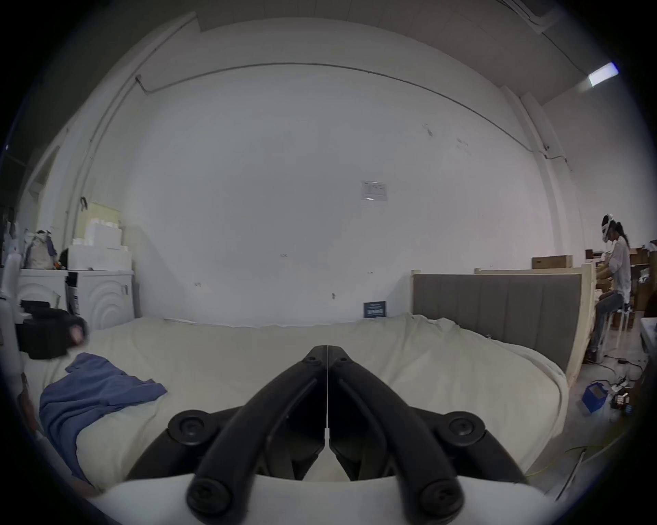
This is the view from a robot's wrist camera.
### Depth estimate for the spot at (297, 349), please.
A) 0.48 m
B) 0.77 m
B) 0.77 m

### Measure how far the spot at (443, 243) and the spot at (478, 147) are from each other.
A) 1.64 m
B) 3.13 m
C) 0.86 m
A) 1.64 m

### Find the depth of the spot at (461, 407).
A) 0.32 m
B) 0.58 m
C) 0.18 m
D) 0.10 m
A) 0.32 m

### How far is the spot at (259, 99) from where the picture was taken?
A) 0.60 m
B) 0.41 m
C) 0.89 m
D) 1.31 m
D) 1.31 m

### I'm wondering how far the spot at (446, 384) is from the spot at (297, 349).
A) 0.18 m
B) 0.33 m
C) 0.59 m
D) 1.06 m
C) 0.59 m

